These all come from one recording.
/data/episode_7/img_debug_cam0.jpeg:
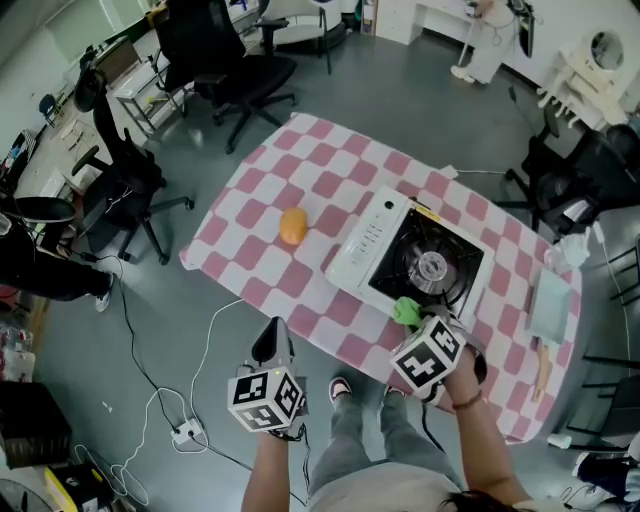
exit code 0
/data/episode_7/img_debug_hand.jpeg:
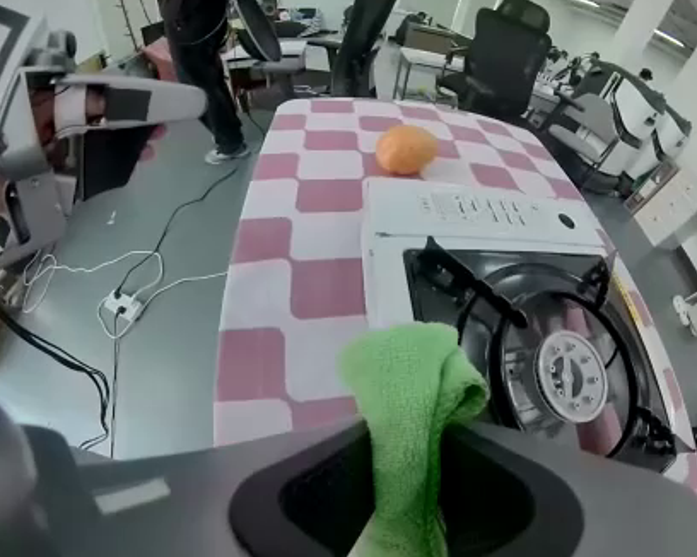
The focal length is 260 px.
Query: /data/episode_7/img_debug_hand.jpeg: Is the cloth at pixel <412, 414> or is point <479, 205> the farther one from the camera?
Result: point <479, 205>
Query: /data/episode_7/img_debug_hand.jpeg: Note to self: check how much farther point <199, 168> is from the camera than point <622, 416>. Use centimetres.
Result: 148 cm
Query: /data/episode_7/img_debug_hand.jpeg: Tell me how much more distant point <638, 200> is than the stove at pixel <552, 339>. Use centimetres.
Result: 131 cm
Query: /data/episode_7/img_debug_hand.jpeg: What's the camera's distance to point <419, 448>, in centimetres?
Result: 7 cm
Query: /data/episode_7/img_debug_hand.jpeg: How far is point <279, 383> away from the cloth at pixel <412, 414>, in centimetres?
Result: 16 cm
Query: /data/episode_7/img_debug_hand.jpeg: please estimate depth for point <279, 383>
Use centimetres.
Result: 21 cm
